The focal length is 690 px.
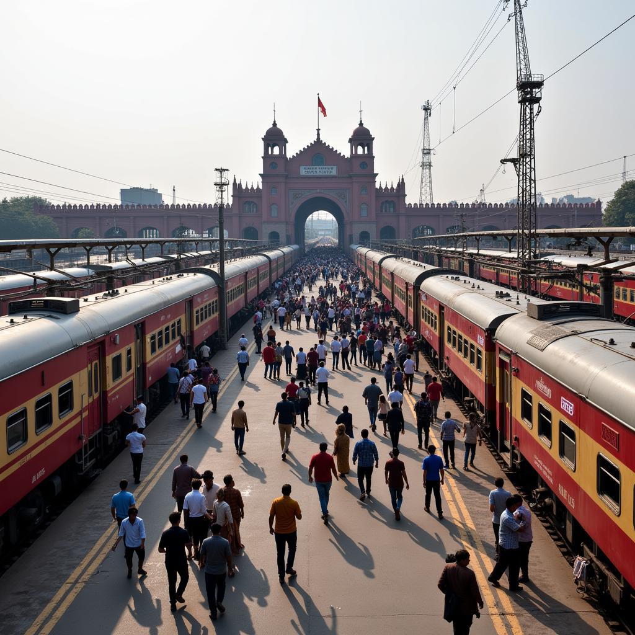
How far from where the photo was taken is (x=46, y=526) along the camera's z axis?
11.2m

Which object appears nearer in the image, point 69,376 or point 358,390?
point 69,376

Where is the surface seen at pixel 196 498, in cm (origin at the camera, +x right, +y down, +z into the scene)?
(-174, 260, 992)

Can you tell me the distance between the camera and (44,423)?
11023 mm

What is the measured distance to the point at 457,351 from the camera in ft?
60.2

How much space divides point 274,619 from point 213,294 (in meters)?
20.9

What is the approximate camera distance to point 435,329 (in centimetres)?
2269

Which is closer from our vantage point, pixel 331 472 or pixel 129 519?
pixel 129 519

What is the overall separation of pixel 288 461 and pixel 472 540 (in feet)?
16.4

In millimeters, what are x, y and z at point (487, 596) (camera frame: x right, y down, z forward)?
(2186, 3592, 8906)

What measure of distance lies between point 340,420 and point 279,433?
2.55m

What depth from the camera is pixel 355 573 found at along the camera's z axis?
31.2 feet

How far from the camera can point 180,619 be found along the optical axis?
845cm

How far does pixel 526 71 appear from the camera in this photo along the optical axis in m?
38.0

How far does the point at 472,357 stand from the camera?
1617 cm

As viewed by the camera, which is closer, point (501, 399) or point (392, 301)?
point (501, 399)

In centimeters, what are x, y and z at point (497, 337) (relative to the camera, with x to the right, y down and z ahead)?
(354, 38, 1361)

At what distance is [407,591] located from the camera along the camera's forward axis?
29.3ft

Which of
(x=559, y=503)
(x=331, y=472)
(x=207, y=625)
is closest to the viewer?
(x=207, y=625)

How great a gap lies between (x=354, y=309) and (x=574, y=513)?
26650 mm

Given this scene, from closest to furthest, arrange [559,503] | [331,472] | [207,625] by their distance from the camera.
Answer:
[207,625], [559,503], [331,472]

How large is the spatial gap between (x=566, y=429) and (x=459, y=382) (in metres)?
10.6

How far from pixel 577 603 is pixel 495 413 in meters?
5.90
